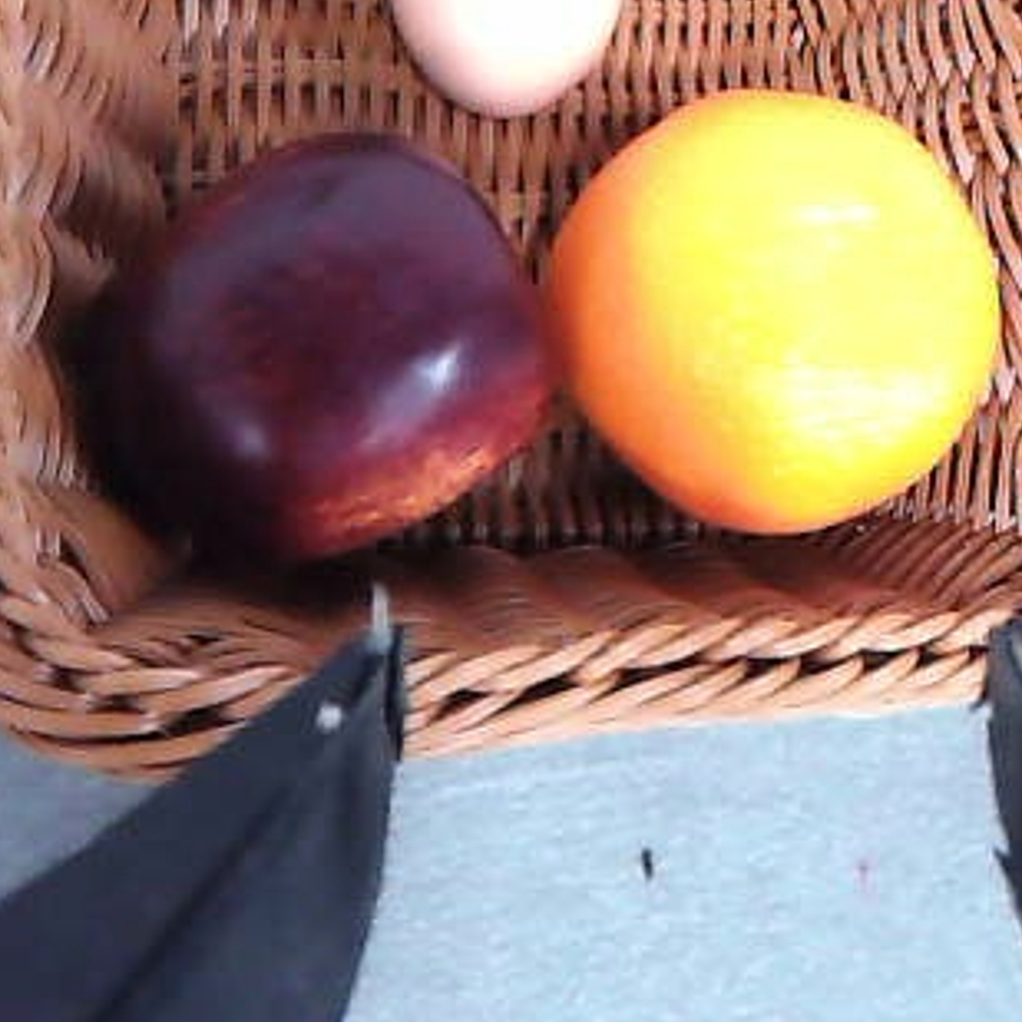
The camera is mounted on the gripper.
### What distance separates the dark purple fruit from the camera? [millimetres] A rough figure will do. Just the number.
208

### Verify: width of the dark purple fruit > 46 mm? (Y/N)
Y

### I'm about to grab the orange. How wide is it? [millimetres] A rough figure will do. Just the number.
73

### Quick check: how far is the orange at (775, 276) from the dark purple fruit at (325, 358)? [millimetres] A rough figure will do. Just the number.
71

